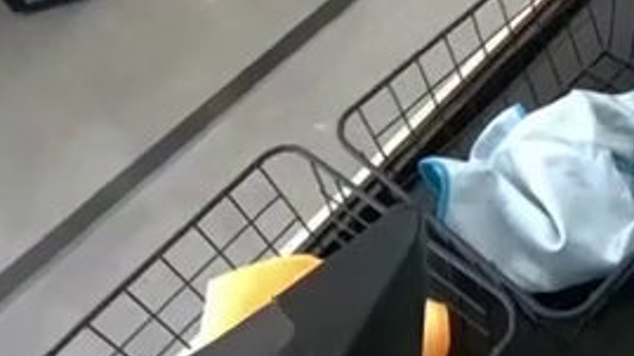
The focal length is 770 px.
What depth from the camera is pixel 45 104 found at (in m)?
2.19

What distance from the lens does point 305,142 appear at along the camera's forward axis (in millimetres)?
1834

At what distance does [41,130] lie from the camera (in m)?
2.14

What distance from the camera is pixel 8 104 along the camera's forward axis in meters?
2.24

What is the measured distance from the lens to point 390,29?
1964 millimetres

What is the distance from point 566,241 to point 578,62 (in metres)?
0.22

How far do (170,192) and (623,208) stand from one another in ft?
4.80

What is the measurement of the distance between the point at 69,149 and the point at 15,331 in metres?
0.48

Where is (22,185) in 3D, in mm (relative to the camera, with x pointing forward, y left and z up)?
(2048, 699, -10)

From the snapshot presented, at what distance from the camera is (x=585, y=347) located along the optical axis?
51.3 cm

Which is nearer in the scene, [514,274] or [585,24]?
[514,274]

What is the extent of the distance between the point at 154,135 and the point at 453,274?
151.7 centimetres

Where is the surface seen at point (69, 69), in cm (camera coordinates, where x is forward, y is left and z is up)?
(225.2, 66.2, 30.5)

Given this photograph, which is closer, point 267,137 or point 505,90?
point 505,90

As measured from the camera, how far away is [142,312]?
5.563 ft

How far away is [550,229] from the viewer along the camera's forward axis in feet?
1.66

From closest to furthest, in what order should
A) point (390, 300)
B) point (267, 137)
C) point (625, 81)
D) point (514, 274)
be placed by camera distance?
point (390, 300)
point (514, 274)
point (625, 81)
point (267, 137)

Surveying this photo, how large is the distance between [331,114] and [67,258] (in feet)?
2.18

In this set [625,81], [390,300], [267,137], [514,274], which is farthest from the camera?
[267,137]

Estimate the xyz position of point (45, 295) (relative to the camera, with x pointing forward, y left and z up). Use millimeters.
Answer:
(1822, 566, -247)

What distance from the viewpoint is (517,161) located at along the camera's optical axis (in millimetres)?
540

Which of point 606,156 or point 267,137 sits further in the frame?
point 267,137

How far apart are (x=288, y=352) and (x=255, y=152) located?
180.1cm
